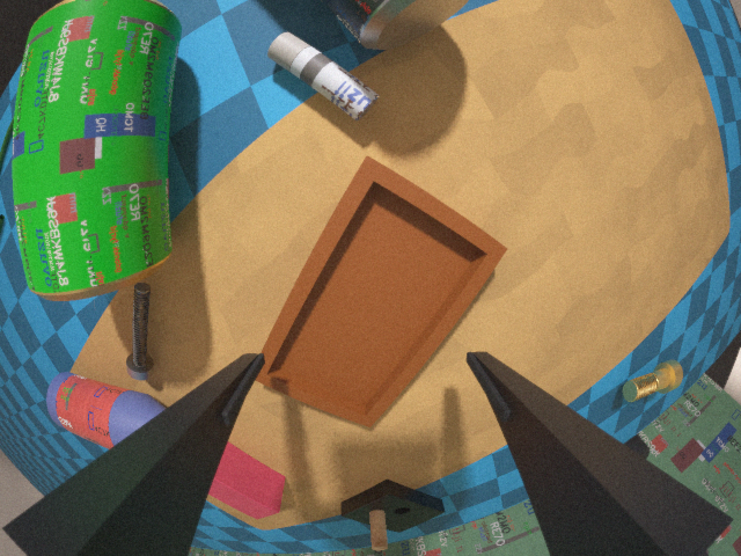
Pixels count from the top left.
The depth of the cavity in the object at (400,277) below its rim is 0.01 m.
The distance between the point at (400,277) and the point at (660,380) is 0.27 m.
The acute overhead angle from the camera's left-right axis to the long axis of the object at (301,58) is 40 degrees.
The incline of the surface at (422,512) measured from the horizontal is 1 degree.
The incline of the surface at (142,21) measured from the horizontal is 70 degrees.
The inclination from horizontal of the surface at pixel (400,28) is 90 degrees.
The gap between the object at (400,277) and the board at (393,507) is 0.09 m.
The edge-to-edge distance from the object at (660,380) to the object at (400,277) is 0.19 m.
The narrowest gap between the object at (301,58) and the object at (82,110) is 0.04 m.
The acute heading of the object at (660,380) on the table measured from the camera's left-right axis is 1 degree.
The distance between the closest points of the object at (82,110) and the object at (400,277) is 0.06 m.
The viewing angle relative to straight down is 20 degrees.
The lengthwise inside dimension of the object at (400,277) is 0.11 m.
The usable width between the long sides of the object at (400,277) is 0.06 m.
